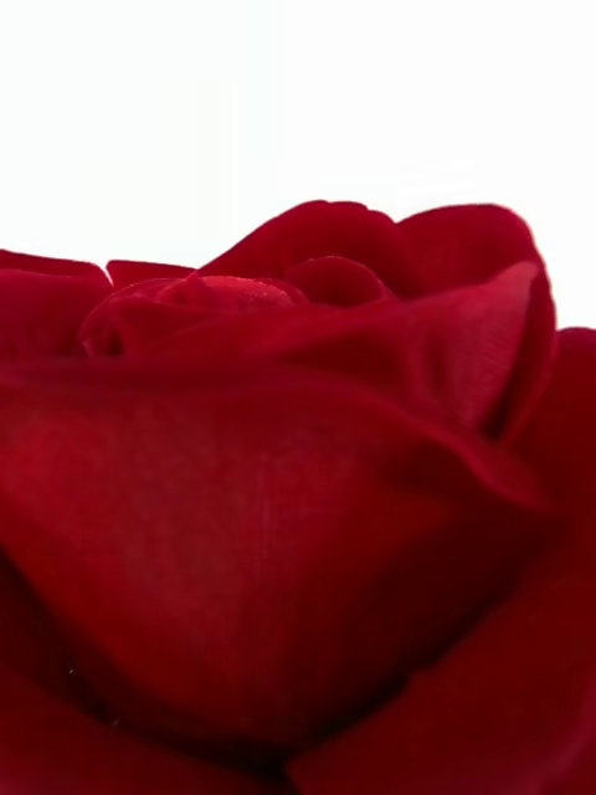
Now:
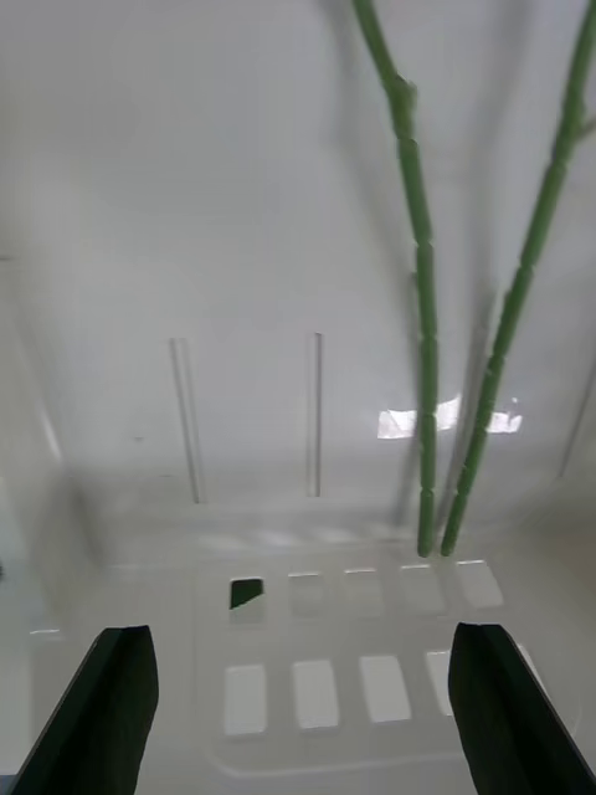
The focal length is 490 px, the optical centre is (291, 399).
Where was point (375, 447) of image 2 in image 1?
out of view
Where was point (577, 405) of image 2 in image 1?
out of view
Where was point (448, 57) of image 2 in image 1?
out of view
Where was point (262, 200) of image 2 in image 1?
out of view
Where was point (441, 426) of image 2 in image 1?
out of view
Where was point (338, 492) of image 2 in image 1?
out of view
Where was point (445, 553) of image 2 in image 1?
out of view
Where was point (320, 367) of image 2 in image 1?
out of view
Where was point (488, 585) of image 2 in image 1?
out of view
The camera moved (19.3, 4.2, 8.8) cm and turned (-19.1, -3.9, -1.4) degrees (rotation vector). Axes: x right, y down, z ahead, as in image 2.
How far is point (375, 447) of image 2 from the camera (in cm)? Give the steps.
Match in image 1: out of view, so can't triangulate
Estimated depth: about 19.6 cm
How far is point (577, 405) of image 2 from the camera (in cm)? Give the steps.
Match in image 1: out of view, so can't triangulate
Estimated depth: about 19.3 cm
